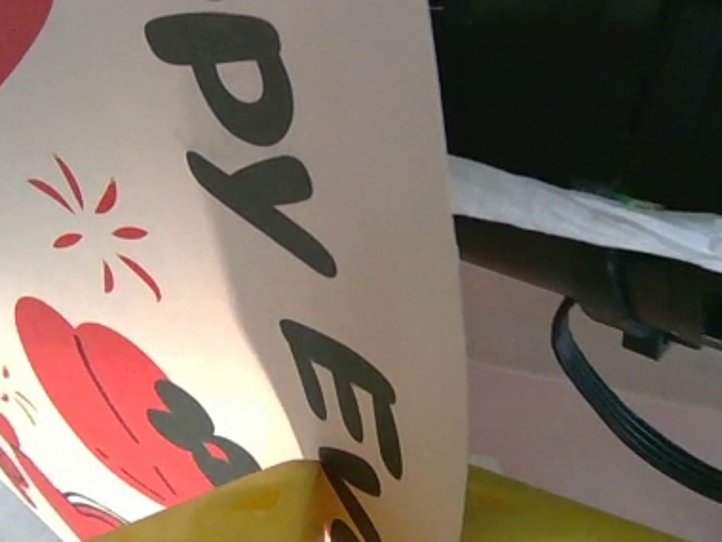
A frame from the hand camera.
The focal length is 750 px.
Q: What's the range from the camera to the point at (x=679, y=194)? Reply in plain English.
A: Roughly 3.3 in.
Q: From the camera, how far is the point at (x=33, y=191)? Reply in plain English.
A: It's about 4.3 in away.
Q: What is the true 3D distance from the point at (x=460, y=78) to the point at (x=143, y=278)? Reply in plain English.
A: Roughly 2.0 in in a straight line.
Q: Please give distance of the point at (x=244, y=512) from the point at (x=33, y=191). Reply in plain English.
A: Around 2.4 in.
Q: For this image, determine the depth of the point at (x=460, y=78). Reply in plain English.
A: I'd say 3.9 in.
Q: What's the distance to the point at (x=143, y=278) from the camera position? Reply in plain English.
A: The camera is 3.9 in from the point at (x=143, y=278).
Q: From where this photo was taken, how far away is the point at (x=244, y=512)? Reply in plain English.
A: I'd estimate 3.1 in.
